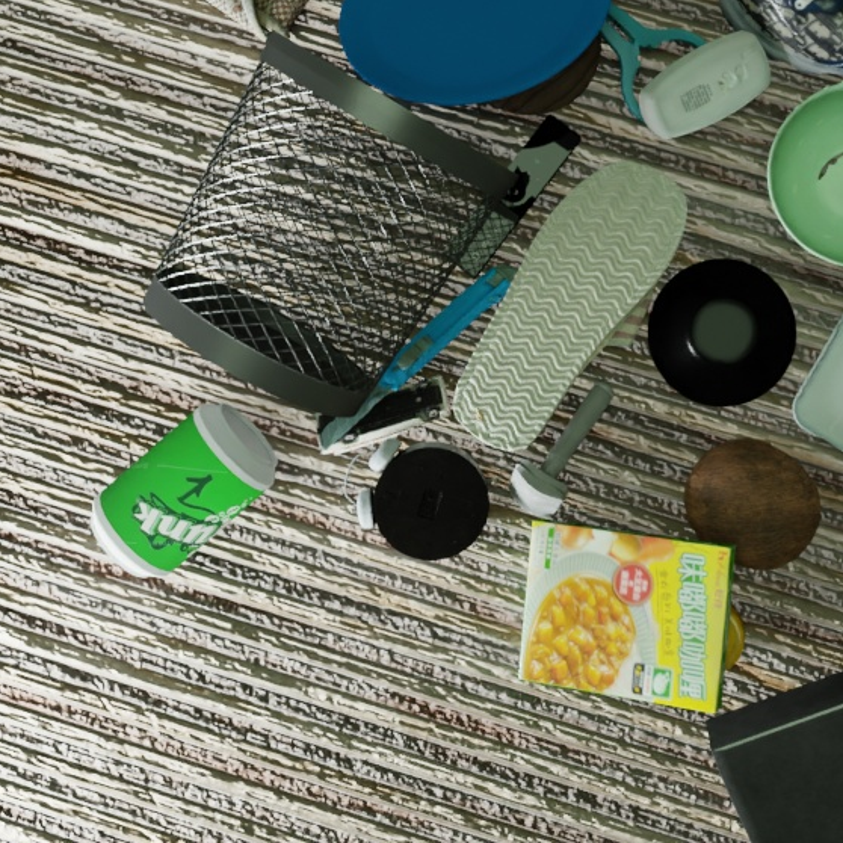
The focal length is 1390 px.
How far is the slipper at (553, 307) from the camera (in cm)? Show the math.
Opposite edges: (659, 170), (469, 435)
True size across the line of sight: about 26.8 cm
Size in the image = sqrt((659 - 469)^2 + (435 - 170)^2) = 326 px
Distance from the camera = focal length * true size / size in the image = 1390 * 26.8 / 326 = 114.3 cm
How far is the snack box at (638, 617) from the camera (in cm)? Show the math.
Opposite edges: (524, 604), (727, 631)
True size across the line of sight: about 16.5 cm
Size in the image = sqrt((727 - 524)^2 + (631 - 604)^2) = 205 px
Distance from the camera = focal length * true size / size in the image = 1390 * 16.5 / 205 = 111.9 cm
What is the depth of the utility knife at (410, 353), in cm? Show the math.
Opposite edges: (318, 445), (511, 268)
True size across the line of sight: about 21.7 cm
Size in the image = sqrt((511 - 318)^2 + (445 - 268)^2) = 262 px
Distance from the camera = focal length * true size / size in the image = 1390 * 21.7 / 262 = 115.1 cm
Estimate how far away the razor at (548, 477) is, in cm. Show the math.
Opposite edges: (599, 381), (536, 516)
True size across the line of sight: about 12.2 cm
Size in the image = sqrt((599 - 536)^2 + (516 - 381)^2) = 149 px
Distance from the camera = focal length * true size / size in the image = 1390 * 12.2 / 149 = 113.8 cm
